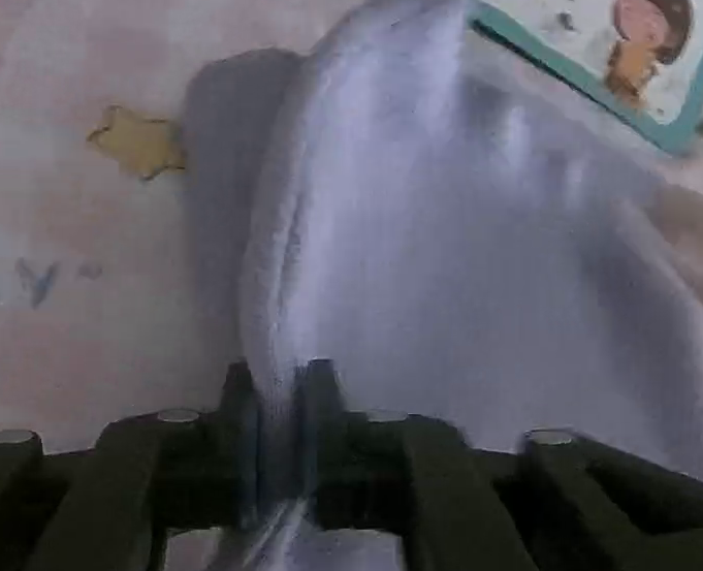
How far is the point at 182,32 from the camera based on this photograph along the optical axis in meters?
0.30

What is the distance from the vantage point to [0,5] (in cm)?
25.0

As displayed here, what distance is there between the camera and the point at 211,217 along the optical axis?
231 millimetres

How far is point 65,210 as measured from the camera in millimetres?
204

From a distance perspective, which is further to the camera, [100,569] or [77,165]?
[77,165]

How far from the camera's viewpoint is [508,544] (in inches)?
2.87

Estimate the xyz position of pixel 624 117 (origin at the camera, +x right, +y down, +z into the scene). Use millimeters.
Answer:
(199, -117, 524)

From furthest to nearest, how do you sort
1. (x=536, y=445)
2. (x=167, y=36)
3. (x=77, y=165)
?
1. (x=167, y=36)
2. (x=77, y=165)
3. (x=536, y=445)

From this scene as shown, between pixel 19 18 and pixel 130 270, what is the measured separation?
0.12 metres

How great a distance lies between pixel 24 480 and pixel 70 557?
19 millimetres

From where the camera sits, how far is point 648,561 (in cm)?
6.8

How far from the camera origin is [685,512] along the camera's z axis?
0.258 feet

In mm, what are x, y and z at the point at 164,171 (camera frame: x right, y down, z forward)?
(-59, -35, 237)

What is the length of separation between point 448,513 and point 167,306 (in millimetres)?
137

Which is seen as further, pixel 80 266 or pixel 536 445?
pixel 80 266

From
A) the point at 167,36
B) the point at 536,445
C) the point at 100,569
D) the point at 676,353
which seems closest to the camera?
the point at 100,569

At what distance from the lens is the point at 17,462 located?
84 mm

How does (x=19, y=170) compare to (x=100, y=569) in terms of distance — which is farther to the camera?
(x=19, y=170)

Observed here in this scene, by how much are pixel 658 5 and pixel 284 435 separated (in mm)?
510

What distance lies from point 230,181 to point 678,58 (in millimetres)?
423

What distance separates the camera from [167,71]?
27.6 centimetres

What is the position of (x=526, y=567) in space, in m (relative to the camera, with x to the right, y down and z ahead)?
(0.017, 0.027, 0.069)
